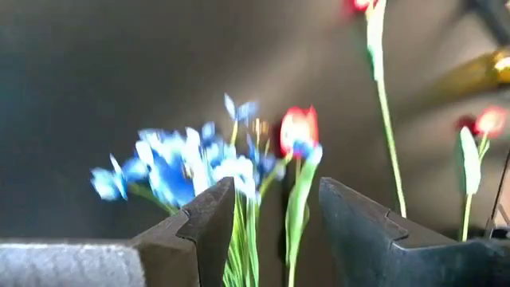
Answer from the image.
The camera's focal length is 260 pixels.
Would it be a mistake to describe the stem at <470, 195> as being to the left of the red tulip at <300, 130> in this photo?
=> Yes.
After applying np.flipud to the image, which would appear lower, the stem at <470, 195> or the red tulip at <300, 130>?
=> The red tulip.
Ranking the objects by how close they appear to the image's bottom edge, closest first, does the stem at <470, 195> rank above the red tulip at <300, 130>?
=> Yes.
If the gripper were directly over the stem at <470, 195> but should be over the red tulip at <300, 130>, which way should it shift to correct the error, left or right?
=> Left.
